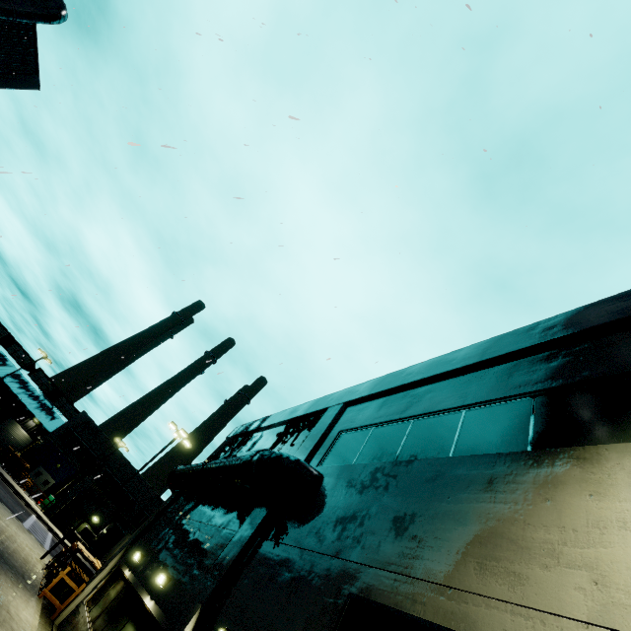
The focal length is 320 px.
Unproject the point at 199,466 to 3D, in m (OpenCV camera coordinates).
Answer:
(-5.04, 6.58, 13.73)

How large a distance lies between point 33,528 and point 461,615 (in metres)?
36.0

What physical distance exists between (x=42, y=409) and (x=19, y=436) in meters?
5.21

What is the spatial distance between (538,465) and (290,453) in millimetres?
8675

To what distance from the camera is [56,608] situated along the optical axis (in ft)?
46.8

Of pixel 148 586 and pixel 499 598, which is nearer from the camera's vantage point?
pixel 499 598

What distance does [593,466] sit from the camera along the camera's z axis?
4.28m

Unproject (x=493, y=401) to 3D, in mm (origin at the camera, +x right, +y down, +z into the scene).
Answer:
(3832, 1857, 6793)

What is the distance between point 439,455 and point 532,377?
2.52 m

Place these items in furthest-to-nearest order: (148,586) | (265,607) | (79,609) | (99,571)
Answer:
(99,571) > (79,609) > (148,586) > (265,607)

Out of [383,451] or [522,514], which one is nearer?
[522,514]

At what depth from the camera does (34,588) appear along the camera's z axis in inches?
532

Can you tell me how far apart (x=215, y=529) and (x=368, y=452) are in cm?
619

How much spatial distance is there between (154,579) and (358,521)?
8.70 metres

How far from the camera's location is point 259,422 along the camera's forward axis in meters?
17.8

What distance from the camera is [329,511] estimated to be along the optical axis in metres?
7.28

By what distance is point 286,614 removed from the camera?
5.62 meters

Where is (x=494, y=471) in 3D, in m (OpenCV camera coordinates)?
(2.98, 2.60, 5.25)

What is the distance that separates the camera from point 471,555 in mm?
4363

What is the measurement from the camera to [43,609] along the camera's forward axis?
13156mm

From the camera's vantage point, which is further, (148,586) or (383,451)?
(148,586)

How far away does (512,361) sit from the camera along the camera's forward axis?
24.4ft

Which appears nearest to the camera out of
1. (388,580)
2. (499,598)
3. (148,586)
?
(499,598)
